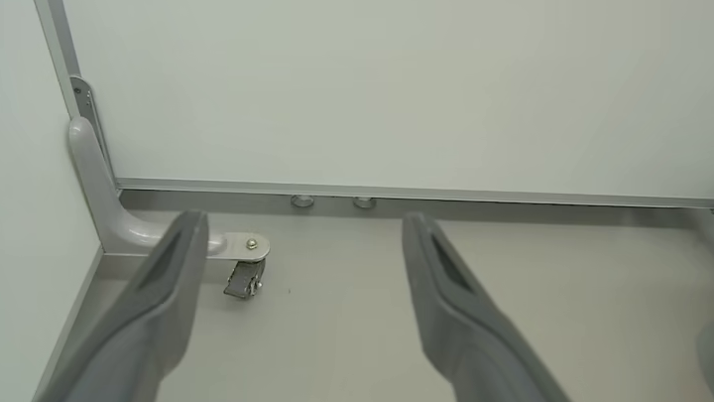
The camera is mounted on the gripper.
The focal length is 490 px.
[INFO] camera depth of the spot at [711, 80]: 0.669 metres
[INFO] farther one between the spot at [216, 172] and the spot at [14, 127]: the spot at [216, 172]
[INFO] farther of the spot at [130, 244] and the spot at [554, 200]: the spot at [554, 200]
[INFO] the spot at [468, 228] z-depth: 0.802 metres
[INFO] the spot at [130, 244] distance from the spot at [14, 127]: 0.222 metres
